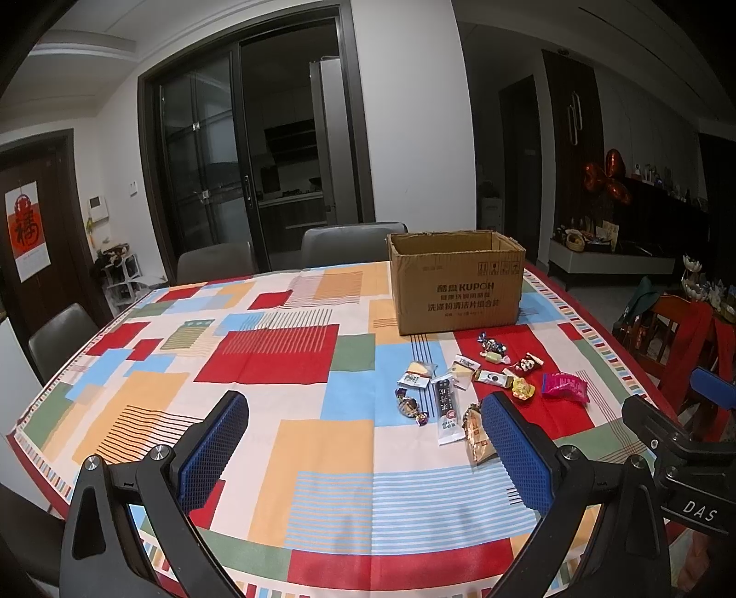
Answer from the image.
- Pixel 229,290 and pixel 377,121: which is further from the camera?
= pixel 377,121
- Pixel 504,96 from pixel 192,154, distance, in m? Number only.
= 3.44
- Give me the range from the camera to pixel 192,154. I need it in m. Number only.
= 1.43
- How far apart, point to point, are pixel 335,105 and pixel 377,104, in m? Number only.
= 0.30
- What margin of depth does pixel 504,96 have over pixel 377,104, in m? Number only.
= 1.18
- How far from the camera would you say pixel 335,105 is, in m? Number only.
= 1.36
